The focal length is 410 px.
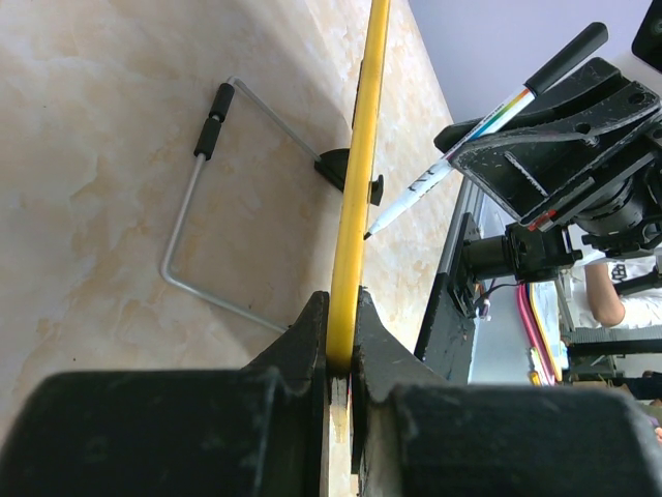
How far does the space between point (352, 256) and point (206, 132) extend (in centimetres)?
18.3

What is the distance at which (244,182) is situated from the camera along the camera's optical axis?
0.868 ft

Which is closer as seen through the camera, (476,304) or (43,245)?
(43,245)

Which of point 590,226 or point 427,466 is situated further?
point 590,226

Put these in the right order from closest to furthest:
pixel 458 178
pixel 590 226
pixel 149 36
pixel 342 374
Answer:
1. pixel 342 374
2. pixel 149 36
3. pixel 590 226
4. pixel 458 178

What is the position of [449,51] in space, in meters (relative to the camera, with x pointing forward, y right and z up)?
(0.728, 0.205, 0.359)

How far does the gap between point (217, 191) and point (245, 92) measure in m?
0.083

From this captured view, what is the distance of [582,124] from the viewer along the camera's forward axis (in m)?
0.232

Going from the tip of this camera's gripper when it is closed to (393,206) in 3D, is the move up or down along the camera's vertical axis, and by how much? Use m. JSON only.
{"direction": "up", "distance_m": 0.046}

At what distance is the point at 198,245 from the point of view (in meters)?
0.225

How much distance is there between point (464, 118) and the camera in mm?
792

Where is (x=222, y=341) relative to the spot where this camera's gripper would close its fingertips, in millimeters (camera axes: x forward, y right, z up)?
(79, -65, -33)

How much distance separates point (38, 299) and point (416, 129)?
1.656 ft

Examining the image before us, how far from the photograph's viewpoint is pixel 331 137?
0.370 meters

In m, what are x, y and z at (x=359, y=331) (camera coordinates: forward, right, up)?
(0.108, 0.006, -0.022)

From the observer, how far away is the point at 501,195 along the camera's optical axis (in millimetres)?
259

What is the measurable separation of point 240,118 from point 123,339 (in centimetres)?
16.0

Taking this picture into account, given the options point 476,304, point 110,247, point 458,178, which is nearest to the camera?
point 110,247

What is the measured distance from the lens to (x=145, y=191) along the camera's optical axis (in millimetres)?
204

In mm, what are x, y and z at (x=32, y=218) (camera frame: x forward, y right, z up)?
(161, -122, 12)

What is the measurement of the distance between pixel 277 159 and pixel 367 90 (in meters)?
0.193

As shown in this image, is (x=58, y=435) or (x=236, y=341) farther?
(x=236, y=341)

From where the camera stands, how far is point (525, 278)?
54.3 cm

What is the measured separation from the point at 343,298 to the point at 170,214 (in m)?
0.156

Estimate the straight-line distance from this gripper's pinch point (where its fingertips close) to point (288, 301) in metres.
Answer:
0.136

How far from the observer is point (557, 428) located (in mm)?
33

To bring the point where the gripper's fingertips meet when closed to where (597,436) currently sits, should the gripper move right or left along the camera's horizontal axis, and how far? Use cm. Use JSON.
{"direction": "right", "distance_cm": 2.0}
